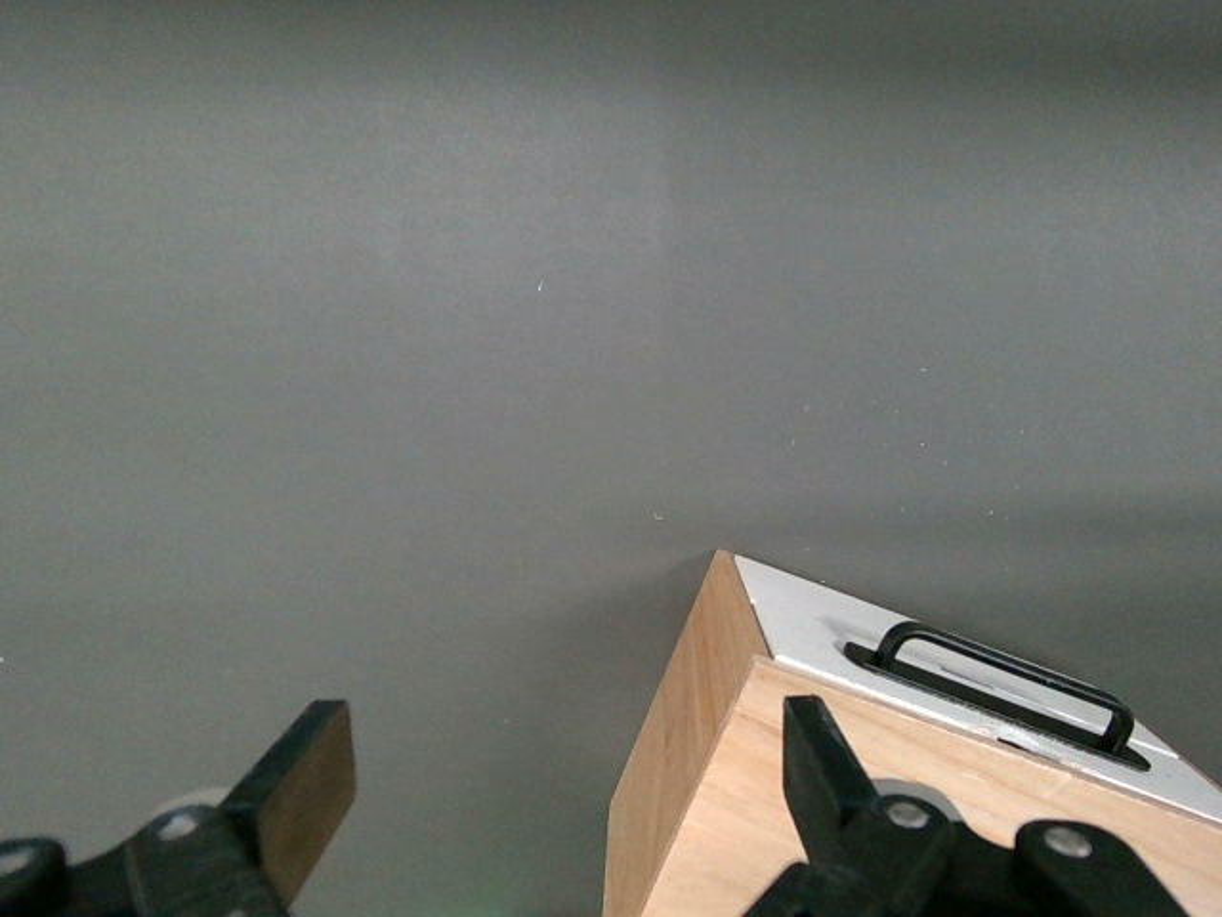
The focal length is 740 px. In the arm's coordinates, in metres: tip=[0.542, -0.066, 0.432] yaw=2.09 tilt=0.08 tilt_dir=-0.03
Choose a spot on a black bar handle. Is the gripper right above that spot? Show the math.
Black bar handle: at (905, 631)
Going straight down, the gripper lands at: (628, 457)
Gap right in the picture ~ 0.172 m
Gap up in the picture ~ -0.086 m
Picture right, in the arm's axes = (cos(yaw), sin(yaw)) = (cos(2.09), sin(2.09)) = (-0.496, 0.868)
Picture up, in the arm's axes = (-sin(yaw), cos(yaw)) = (-0.868, -0.496)
Move = gap right * picture right + gap up * picture up = 0.172 * (-0.496, 0.868) + (-0.086) * (-0.868, -0.496) = (-0.011, 0.192) m
Goal = tip + move = (0.542, -0.066) + (-0.011, 0.192) = (0.531, 0.126) m
Distance to move = sqrt((-0.011)**2 + 0.192**2) = 0.192 m
Lined up (within 0.02 m)? 0.192 >= 0.02, so no
